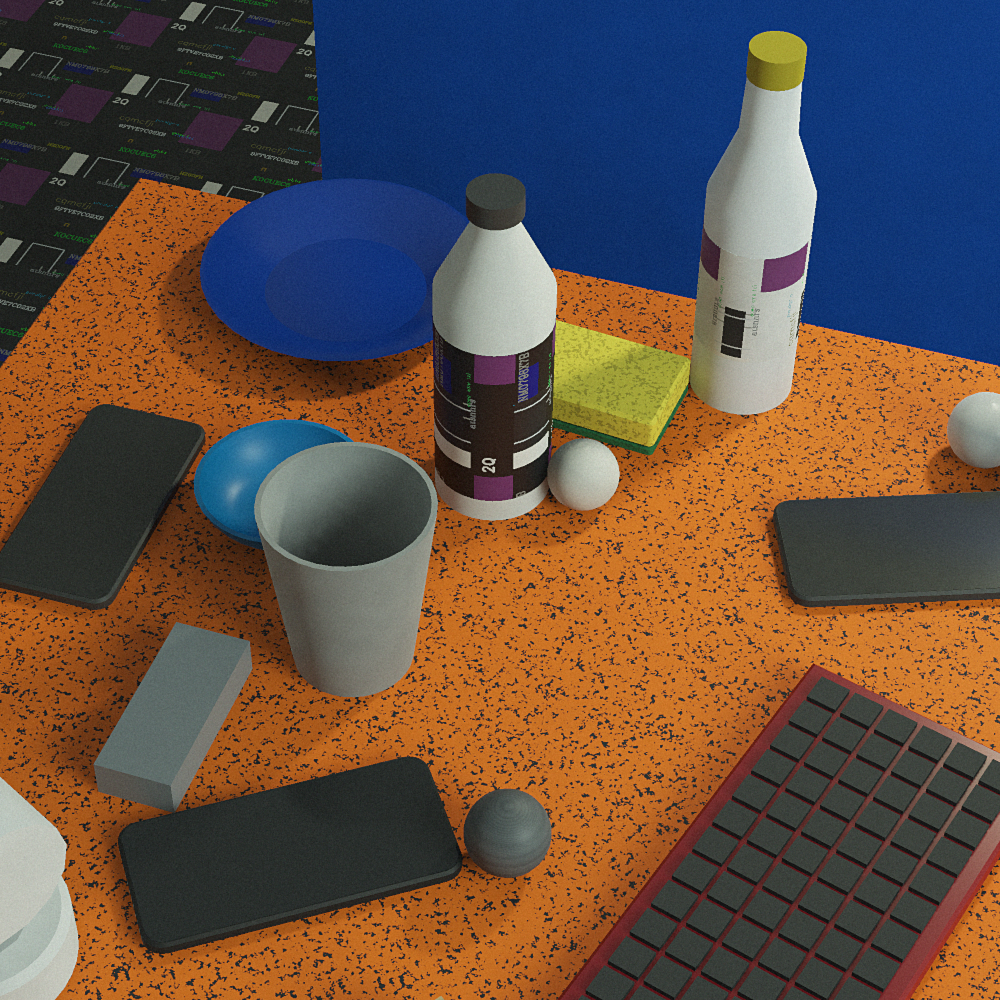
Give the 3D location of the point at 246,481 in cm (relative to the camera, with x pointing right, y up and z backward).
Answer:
(-14.1, 1.0, -127.8)

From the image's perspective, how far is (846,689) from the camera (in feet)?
3.81

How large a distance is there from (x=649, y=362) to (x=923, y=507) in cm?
17.8

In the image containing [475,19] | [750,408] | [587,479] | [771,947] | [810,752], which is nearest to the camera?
[771,947]

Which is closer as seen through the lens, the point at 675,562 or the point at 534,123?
the point at 675,562

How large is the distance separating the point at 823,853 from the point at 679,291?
80.7 cm

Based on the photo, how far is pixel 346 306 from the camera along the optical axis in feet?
4.56

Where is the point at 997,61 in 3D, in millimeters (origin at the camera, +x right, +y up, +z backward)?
(345, 304, -1592)

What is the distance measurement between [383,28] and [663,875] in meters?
0.87

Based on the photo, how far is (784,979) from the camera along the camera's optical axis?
1.04 m

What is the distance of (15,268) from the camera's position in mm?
2495

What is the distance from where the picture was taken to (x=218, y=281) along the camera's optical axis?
1383 millimetres

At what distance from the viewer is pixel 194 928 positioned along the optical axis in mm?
1065

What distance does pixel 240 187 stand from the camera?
260.1 centimetres

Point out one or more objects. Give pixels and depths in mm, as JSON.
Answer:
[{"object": "plate", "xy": [331, 268], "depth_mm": 1415}, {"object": "bottle", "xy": [493, 359], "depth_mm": 1184}]

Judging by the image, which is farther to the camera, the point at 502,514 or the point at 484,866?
the point at 502,514

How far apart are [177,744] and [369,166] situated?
814 millimetres

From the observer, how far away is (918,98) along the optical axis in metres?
1.63
